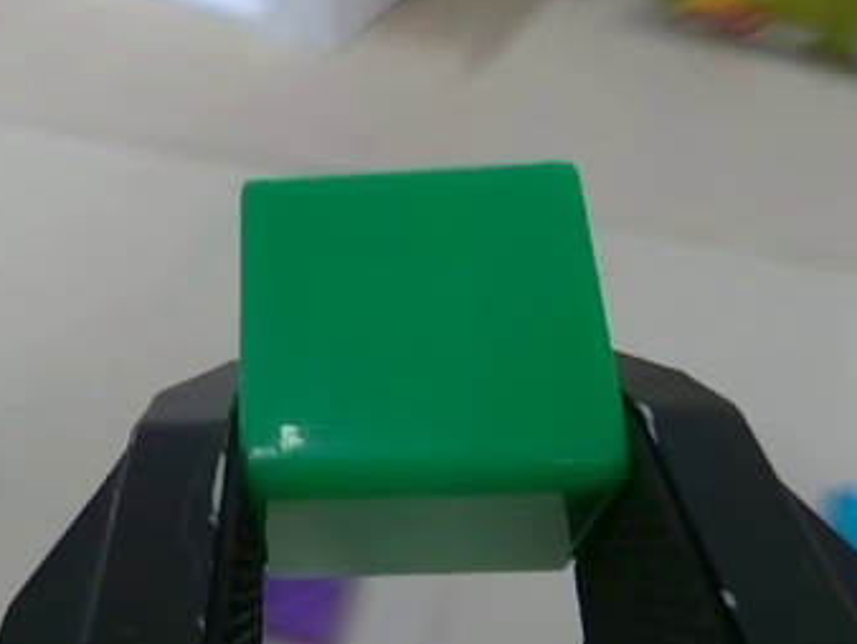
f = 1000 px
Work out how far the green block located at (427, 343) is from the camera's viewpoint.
8.1 cm
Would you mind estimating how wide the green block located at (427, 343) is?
3.0 cm
